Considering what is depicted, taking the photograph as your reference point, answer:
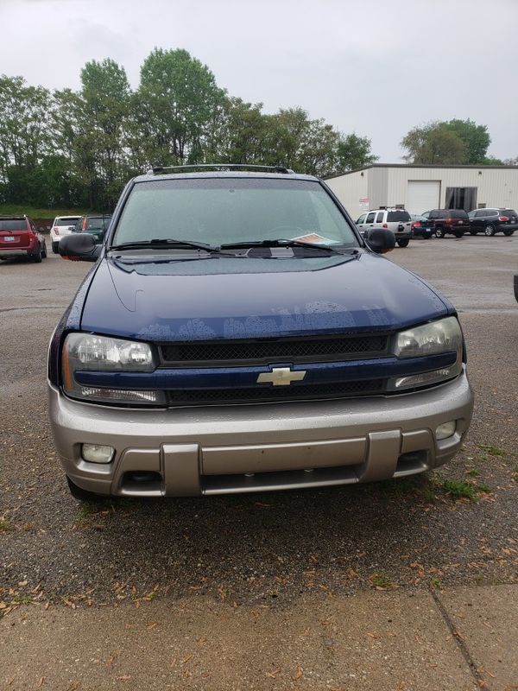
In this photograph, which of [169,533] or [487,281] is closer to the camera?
[169,533]

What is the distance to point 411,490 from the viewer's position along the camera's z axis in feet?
10.1

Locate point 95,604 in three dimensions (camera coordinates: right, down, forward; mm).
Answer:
(-646, 1022, 2205)

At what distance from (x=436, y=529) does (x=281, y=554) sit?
774mm

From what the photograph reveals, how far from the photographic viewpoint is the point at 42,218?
5081 cm

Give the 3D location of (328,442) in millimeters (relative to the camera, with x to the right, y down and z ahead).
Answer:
(267, 374, 2146)

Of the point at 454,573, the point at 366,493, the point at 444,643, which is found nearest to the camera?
the point at 444,643

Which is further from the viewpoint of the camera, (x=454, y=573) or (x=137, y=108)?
(x=137, y=108)

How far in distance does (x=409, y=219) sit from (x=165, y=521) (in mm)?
26349

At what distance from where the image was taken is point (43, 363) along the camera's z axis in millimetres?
5793

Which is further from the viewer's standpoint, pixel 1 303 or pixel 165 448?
pixel 1 303

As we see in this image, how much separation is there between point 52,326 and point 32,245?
40.6 ft

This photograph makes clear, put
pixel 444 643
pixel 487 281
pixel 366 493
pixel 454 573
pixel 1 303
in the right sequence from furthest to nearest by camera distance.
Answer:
1. pixel 487 281
2. pixel 1 303
3. pixel 366 493
4. pixel 454 573
5. pixel 444 643

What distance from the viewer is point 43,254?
835 inches

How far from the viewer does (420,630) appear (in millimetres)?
2035

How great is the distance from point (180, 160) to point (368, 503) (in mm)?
62060

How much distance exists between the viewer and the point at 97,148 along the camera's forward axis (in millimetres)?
53625

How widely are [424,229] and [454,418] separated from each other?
102 ft

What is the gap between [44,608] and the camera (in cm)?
218

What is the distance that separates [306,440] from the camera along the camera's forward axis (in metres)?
2.14

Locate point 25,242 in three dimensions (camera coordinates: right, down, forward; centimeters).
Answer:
(-777, -343, 1856)

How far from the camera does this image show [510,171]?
43.0m

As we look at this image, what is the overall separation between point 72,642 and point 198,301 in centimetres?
137
